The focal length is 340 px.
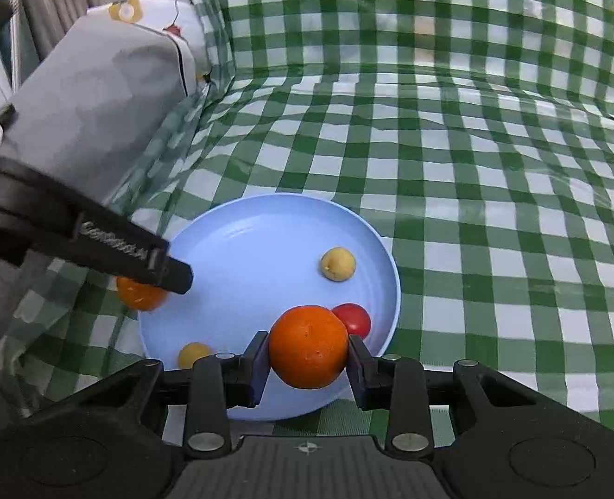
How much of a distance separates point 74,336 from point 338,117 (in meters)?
0.386

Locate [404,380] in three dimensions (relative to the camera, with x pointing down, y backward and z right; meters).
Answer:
(0.034, -0.083, 0.025)

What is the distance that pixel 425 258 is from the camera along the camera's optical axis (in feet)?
0.913

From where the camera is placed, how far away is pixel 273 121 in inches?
16.75

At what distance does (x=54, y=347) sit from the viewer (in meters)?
0.243

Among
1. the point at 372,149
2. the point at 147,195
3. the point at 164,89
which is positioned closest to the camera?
the point at 147,195

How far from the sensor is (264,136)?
15.46 inches

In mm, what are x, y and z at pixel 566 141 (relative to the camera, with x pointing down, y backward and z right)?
(-150, -359, 351)

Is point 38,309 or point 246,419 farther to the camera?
point 38,309

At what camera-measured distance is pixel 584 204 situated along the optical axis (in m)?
0.292

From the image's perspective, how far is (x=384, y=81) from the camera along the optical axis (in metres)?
0.473

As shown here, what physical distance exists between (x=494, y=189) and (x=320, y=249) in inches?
7.64

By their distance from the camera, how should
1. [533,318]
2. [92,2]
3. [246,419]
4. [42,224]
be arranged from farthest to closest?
[92,2], [533,318], [246,419], [42,224]

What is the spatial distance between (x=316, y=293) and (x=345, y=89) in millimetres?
341

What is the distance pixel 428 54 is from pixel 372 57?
0.306ft

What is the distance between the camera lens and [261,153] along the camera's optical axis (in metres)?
0.375

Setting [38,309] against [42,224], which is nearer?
[42,224]

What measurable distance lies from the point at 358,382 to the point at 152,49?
48.6cm

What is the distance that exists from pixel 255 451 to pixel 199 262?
0.817 feet

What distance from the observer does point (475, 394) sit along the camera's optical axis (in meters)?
0.071

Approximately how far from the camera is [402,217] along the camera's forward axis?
309 mm

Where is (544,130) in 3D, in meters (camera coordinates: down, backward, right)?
(-0.166, -0.375, 0.325)

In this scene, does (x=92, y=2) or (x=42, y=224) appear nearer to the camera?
(x=42, y=224)
